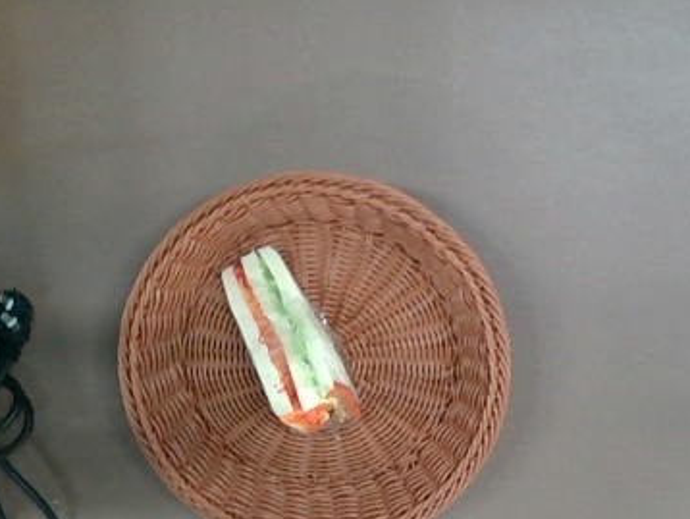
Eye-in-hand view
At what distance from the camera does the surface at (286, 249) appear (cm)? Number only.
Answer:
58.9
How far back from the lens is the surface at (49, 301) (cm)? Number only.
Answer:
62.4
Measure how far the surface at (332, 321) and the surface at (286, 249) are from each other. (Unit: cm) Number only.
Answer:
6.7
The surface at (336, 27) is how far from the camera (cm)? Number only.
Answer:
58.1
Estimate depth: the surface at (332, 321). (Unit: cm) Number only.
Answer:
59.3
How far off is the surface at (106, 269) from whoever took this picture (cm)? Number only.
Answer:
61.7
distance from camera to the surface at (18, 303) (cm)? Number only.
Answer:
60.5
